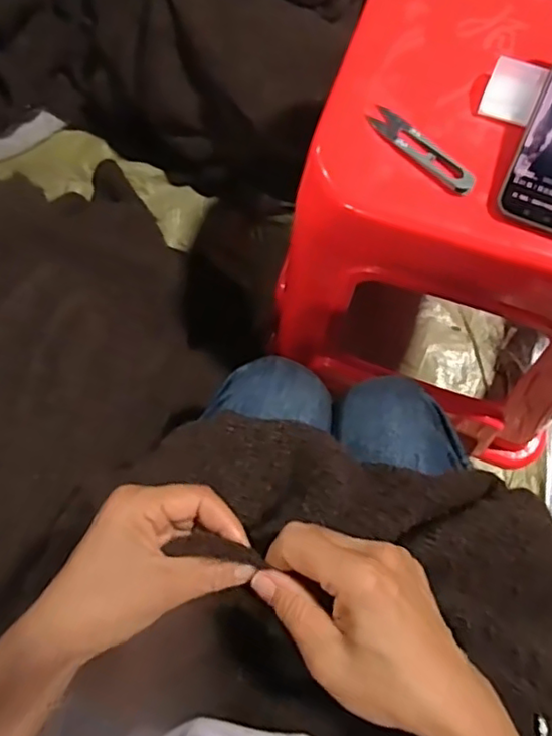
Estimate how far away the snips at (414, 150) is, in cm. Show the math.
Edge pixels: (375, 112), (470, 190)
Actual size ≈ 9.4 cm
Size in pixels = √((470 − 375)² + (190 − 112)²) = 123 px
Focal length ≈ 610 px
Depth = focal length × actual size ÷ size in pixels = 610 × 9.4 ÷ 123 = 46.6 cm
